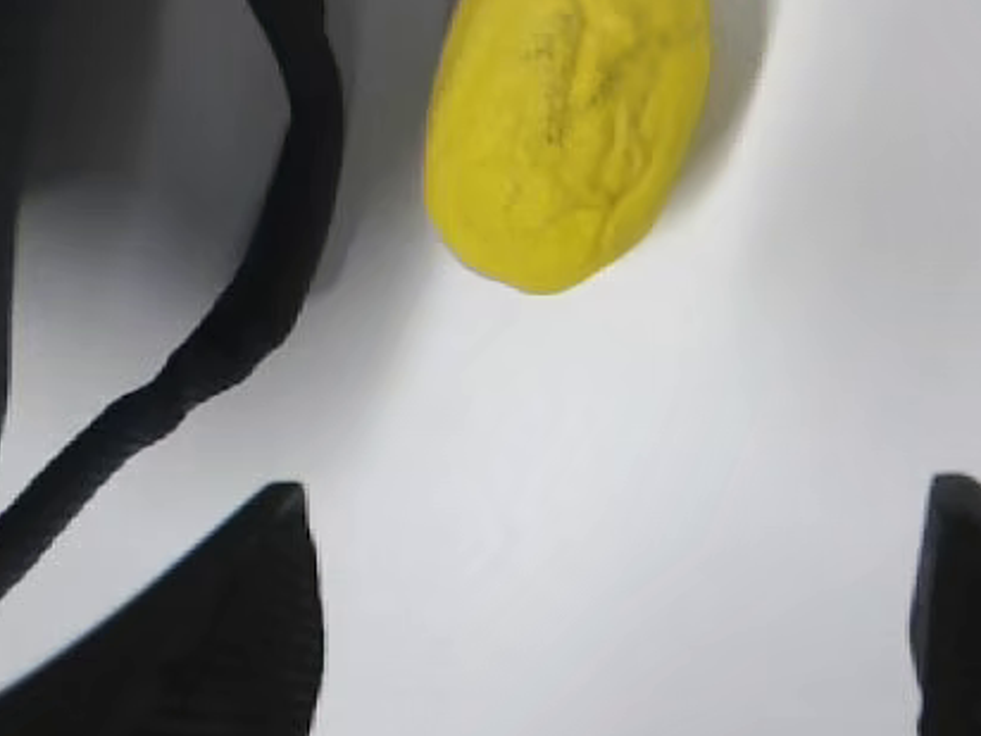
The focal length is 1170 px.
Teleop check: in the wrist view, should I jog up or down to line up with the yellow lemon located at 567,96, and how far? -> 2.8 centimeters up
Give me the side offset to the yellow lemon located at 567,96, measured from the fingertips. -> 0.5 centimeters to the left
